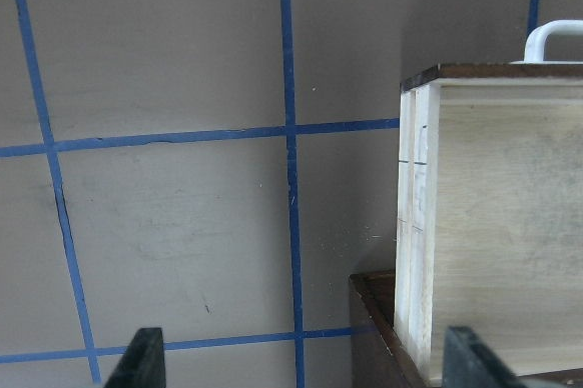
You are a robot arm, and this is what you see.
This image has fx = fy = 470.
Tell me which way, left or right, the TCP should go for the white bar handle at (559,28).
Right.
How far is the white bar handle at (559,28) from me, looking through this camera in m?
About 0.328 m.
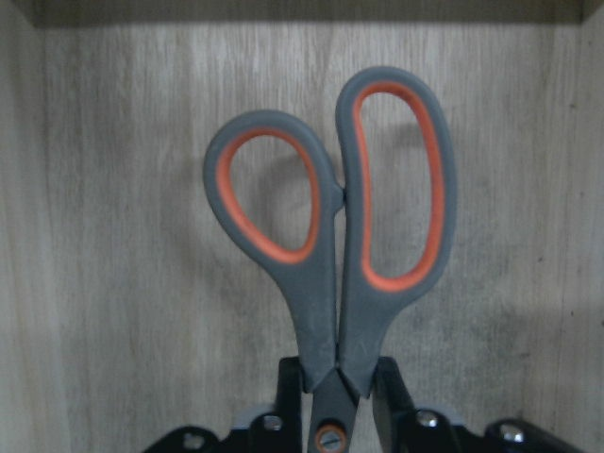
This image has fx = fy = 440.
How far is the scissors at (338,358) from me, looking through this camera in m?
About 0.139 m.
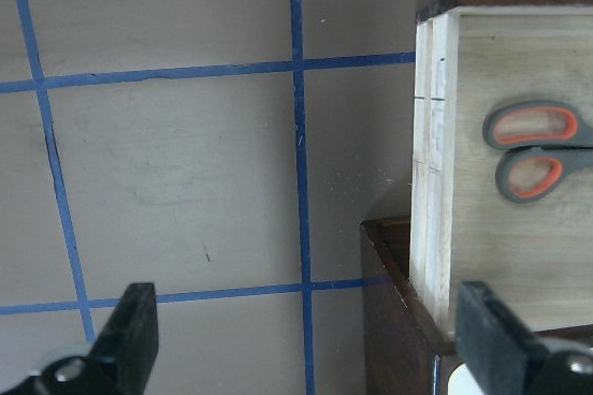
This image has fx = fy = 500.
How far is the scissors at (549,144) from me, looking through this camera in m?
About 0.381 m.
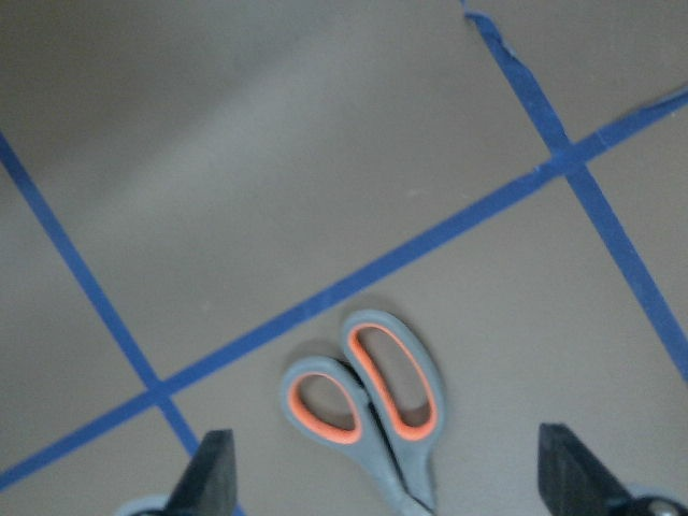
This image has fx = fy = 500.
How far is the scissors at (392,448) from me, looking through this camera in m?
About 0.249 m.
